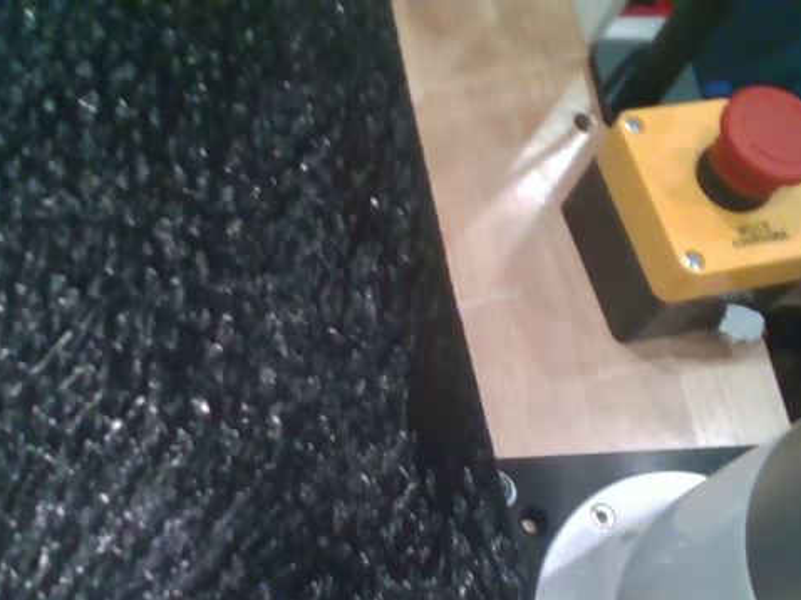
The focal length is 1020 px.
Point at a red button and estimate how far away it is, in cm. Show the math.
Location: (771, 146)
Endpoints: (745, 90), (783, 185)
Apparent size = sqrt((783 - 745)^2 + (185 - 90)^2) = 102 px
Real size: about 3.6 cm
Depth = focal length * real size / apparent size = 1020 * 3.6 / 102 = 36.0 cm
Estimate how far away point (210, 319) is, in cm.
27.9
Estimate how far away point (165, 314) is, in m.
0.28
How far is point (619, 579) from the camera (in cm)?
35.3
